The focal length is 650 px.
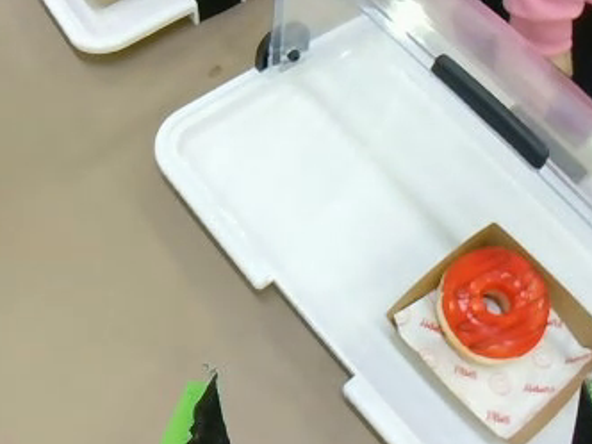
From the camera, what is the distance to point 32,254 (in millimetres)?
526

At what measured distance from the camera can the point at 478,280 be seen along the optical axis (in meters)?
0.486

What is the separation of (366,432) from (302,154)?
0.247 m

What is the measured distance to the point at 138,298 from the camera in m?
0.512

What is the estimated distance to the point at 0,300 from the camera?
50.6 centimetres

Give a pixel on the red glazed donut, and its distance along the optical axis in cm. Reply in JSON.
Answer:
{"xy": [491, 305], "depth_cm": 48.8}

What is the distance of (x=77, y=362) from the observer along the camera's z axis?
1.593 ft

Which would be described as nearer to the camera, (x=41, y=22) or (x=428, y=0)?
(x=428, y=0)

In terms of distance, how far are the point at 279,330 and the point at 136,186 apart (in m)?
0.182

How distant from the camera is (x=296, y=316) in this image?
50.9 centimetres

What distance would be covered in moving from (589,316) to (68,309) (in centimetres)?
42.5

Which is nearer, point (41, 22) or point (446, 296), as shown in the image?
point (446, 296)

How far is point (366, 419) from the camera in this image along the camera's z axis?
454 millimetres

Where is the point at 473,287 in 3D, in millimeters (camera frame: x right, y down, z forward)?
(137, 52, 484)

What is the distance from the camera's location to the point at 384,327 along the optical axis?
500 millimetres

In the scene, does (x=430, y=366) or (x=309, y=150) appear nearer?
(x=430, y=366)

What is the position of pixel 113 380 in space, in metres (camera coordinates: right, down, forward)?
(-0.145, 0.123, 0.481)

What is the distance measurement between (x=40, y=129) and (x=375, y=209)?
12.89 inches
